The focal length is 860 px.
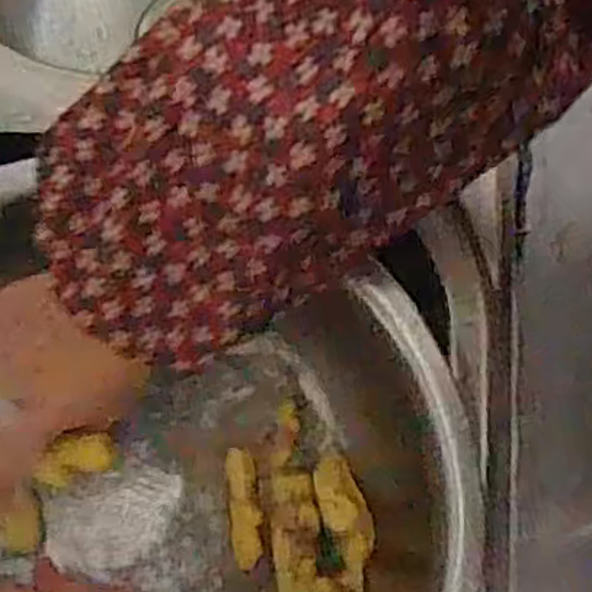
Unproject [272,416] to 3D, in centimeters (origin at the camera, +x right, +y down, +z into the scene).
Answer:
(-1.3, 6.9, 48.1)

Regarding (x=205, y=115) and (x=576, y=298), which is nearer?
(x=205, y=115)

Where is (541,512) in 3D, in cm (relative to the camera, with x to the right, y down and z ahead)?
(11.1, 9.9, 38.8)

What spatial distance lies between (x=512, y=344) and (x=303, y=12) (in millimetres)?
195

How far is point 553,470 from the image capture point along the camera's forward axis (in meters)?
0.40

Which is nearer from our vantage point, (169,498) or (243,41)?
(243,41)

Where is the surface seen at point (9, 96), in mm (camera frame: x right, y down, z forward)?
(-147, -101, 444)

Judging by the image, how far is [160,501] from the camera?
477 mm

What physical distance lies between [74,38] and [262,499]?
0.38 metres

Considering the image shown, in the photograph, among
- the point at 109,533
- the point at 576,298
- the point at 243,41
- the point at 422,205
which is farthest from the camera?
the point at 109,533

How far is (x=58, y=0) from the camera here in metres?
0.65

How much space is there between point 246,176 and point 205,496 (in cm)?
22.6

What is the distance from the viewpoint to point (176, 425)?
1.611 feet

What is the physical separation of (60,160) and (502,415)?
0.752 feet

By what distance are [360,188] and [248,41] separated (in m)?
0.07

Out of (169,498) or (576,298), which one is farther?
(169,498)

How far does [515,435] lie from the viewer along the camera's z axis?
405 mm

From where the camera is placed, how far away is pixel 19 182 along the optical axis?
16.74 inches

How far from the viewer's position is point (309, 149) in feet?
0.99

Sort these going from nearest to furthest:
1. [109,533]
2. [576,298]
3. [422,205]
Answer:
[422,205]
[576,298]
[109,533]

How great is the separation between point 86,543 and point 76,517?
0.02 m

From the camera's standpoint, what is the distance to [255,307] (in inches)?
13.68

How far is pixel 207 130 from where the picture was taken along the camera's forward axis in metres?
0.31
